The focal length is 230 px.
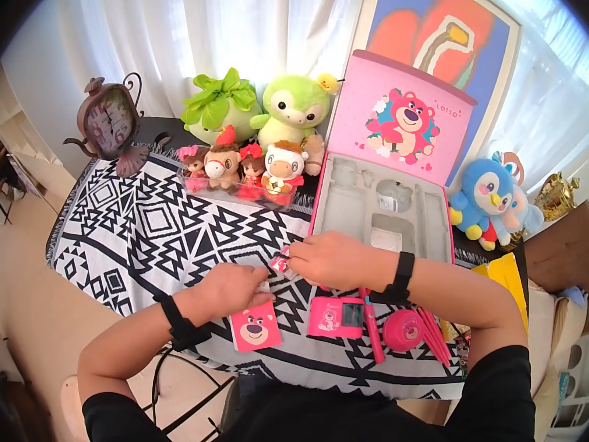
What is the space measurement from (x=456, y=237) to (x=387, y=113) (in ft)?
1.20

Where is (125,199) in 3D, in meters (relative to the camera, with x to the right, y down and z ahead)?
(-0.440, -0.061, 0.469)

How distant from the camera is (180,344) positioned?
0.937 ft

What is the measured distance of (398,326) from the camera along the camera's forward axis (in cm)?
34.0

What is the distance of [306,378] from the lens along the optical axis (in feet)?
1.09

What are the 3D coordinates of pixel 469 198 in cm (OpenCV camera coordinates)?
(42.9, -6.1, 43.4)

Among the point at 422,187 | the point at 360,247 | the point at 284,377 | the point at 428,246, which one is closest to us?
the point at 360,247

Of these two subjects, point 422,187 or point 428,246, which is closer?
point 428,246

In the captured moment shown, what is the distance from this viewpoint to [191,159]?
0.44m

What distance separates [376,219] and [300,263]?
0.23 metres

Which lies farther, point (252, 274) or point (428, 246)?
point (428, 246)

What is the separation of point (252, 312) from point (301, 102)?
1.327 ft

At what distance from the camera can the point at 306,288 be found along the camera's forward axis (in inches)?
16.32

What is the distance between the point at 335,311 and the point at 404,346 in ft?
0.49

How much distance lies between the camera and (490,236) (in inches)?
17.95

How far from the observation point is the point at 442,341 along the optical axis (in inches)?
14.25

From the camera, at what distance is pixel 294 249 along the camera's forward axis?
0.34 metres

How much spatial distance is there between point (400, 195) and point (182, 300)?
1.637 ft

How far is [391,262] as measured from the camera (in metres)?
0.28

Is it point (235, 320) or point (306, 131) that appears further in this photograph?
point (306, 131)

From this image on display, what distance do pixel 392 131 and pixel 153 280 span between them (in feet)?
1.96

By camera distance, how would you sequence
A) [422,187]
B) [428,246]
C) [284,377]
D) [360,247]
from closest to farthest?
[360,247] < [284,377] < [428,246] < [422,187]

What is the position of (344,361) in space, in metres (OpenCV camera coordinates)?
(0.090, 0.259, 0.352)
